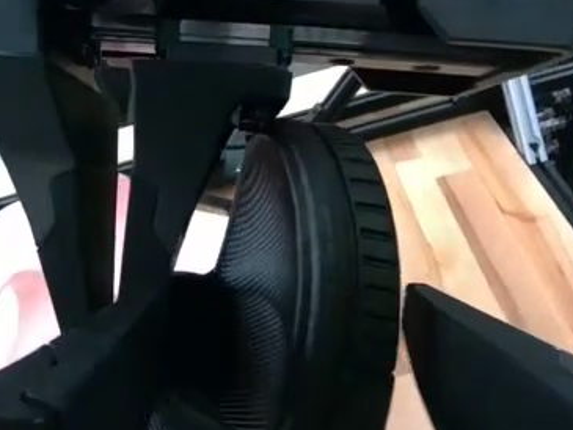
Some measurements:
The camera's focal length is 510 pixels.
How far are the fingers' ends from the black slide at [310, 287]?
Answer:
9 millimeters
